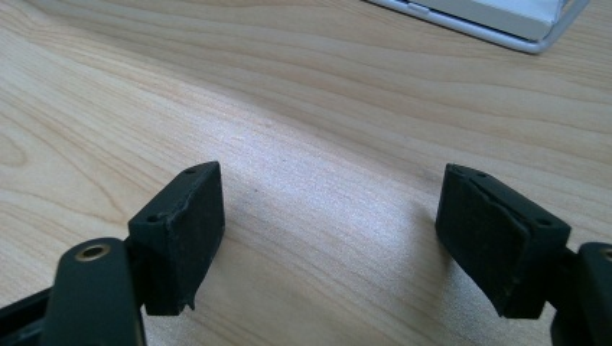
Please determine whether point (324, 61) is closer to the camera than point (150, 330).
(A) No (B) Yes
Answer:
(A) No
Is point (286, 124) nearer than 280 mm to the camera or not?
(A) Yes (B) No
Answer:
(A) Yes
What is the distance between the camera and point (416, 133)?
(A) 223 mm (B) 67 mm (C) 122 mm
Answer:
(C) 122 mm
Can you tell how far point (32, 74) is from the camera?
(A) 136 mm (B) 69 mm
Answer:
(A) 136 mm
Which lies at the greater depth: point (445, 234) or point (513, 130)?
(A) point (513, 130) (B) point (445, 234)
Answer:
(A) point (513, 130)
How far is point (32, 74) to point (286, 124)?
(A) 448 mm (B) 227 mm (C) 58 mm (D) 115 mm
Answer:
(D) 115 mm
